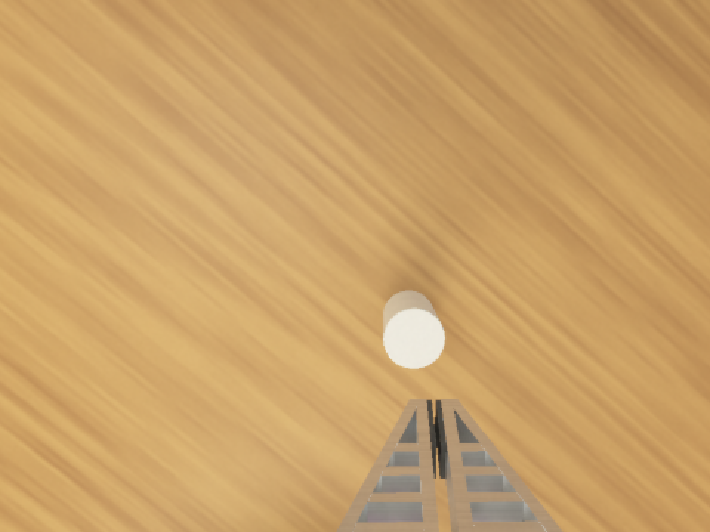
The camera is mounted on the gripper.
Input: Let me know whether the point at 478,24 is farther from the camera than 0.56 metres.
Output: No
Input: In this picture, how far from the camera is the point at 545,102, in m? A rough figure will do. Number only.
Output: 0.25
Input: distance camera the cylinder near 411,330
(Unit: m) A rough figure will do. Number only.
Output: 0.21
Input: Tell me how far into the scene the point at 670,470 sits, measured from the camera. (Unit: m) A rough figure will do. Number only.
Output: 0.26
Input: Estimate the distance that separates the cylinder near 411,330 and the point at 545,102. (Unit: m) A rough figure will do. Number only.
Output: 0.11
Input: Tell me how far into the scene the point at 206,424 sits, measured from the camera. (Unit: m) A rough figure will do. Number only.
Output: 0.27
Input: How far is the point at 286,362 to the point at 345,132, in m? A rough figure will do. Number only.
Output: 0.10
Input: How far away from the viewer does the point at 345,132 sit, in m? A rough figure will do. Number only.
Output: 0.25
